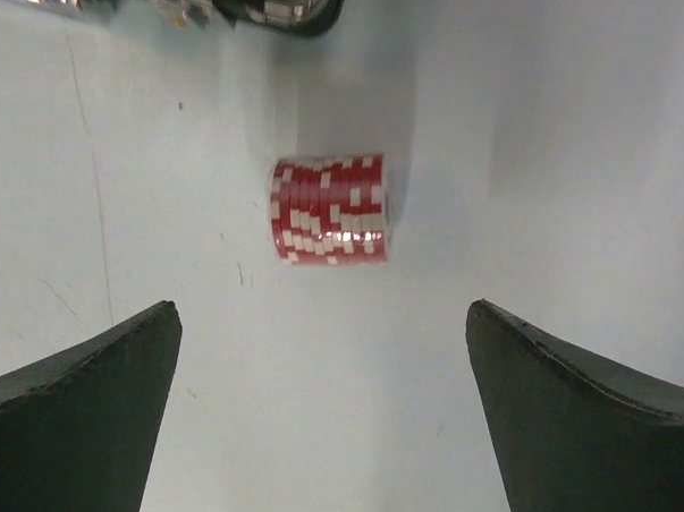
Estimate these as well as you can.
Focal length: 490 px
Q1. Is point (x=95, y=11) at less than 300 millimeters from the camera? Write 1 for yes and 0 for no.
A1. 1

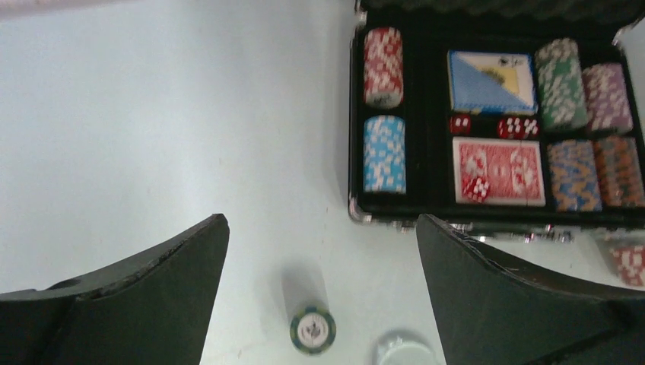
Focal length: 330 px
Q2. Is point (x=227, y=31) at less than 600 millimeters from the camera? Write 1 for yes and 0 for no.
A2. 1

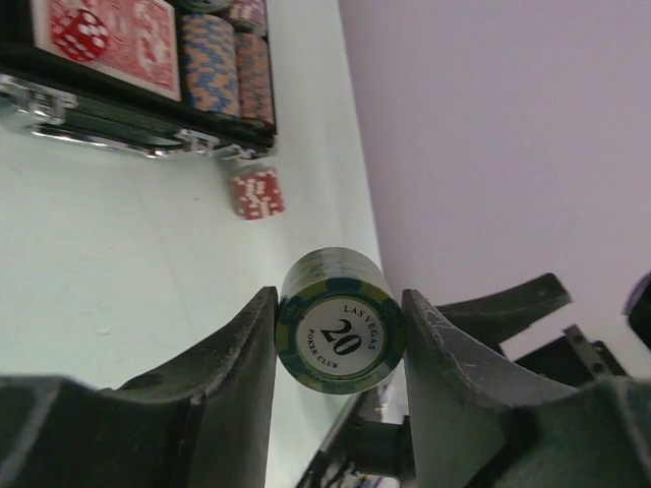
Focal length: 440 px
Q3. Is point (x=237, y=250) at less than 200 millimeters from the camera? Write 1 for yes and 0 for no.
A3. 0

